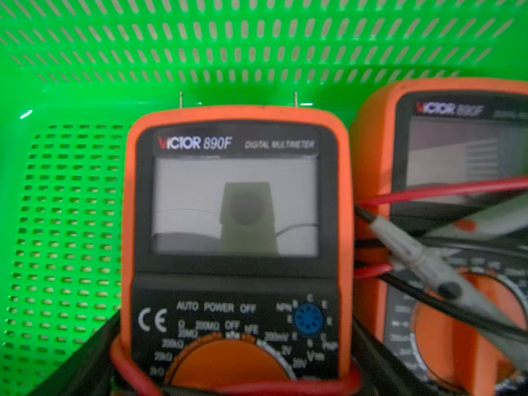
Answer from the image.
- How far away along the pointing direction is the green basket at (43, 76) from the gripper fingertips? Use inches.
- roughly 3 in
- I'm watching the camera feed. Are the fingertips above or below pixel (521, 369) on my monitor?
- above
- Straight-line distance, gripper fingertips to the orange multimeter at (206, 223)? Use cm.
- roughly 5 cm
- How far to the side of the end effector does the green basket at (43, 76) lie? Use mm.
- left 116 mm
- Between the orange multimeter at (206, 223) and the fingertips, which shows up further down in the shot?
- the fingertips
